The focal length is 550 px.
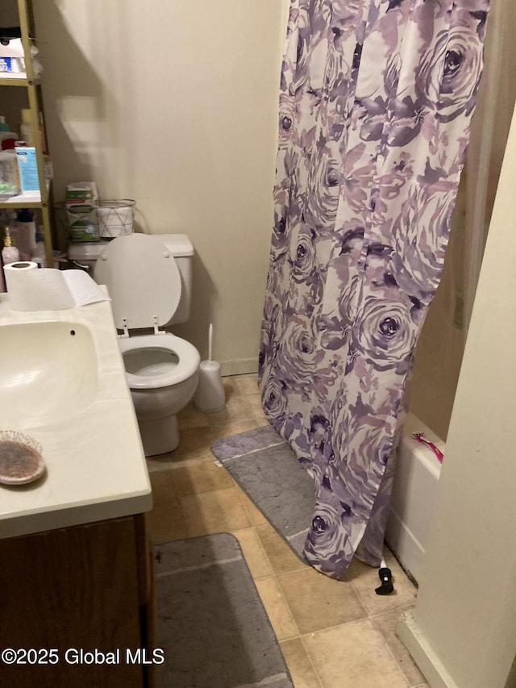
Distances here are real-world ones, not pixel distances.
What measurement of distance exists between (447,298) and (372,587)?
3.16 ft

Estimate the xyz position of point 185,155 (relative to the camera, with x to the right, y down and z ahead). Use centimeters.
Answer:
(-30, -78, 228)

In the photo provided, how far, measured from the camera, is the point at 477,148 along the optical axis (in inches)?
58.5

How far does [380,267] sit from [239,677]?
1098 millimetres

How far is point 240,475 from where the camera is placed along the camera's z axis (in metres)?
2.08

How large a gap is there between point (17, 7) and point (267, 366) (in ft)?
5.17

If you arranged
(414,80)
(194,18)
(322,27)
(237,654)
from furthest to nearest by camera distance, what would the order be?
1. (194,18)
2. (322,27)
3. (237,654)
4. (414,80)

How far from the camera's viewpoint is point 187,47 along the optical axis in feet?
6.96

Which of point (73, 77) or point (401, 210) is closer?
point (401, 210)

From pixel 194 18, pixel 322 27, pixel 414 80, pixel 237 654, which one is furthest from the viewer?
pixel 194 18

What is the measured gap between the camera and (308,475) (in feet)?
6.84

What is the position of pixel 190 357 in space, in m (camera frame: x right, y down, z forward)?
(-0.25, 0.05, 2.09)

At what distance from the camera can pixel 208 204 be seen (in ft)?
7.84

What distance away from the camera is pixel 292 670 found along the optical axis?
4.67ft

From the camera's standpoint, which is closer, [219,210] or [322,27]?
[322,27]

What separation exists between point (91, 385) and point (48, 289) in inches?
13.5

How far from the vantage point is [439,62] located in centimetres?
118

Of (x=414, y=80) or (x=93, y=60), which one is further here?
(x=93, y=60)

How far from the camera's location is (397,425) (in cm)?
150

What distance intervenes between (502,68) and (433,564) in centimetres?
130

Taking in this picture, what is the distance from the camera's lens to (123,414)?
36.8 inches

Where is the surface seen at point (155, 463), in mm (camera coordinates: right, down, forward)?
(-398, 462, 2137)

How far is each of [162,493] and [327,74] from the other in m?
1.51
